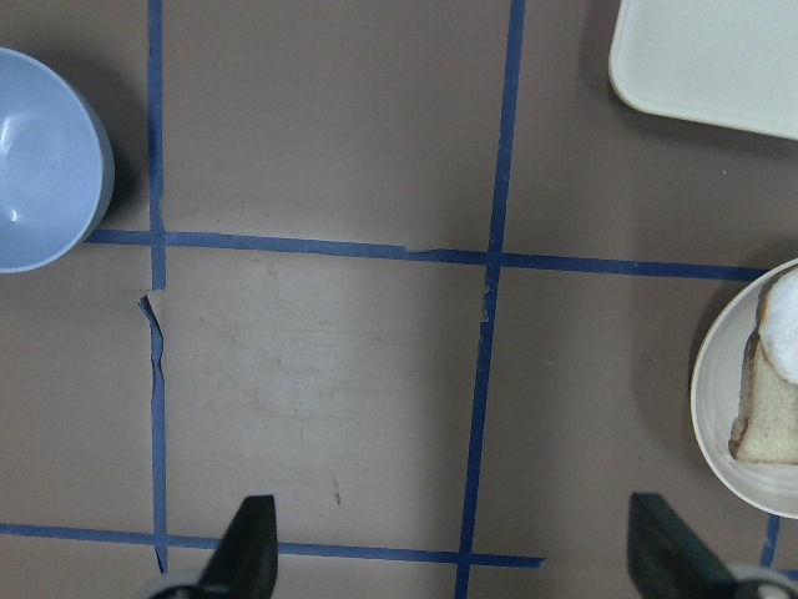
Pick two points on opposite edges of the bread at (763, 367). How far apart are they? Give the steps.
True size ≈ 12.9 cm
Edge pixels: (763, 287), (763, 462)
Apparent size = 462 − 287 = 175 px
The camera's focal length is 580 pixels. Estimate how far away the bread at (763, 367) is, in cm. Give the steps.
Distance from the camera = focal length × true size / apparent size = 580 × 12.9 / 175 = 42.8 cm
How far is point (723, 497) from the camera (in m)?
0.45
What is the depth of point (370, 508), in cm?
44.8
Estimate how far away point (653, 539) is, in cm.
13.0
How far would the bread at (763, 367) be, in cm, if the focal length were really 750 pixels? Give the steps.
Distance from the camera = focal length × true size / apparent size = 750 × 12.9 / 175 = 55.3 cm
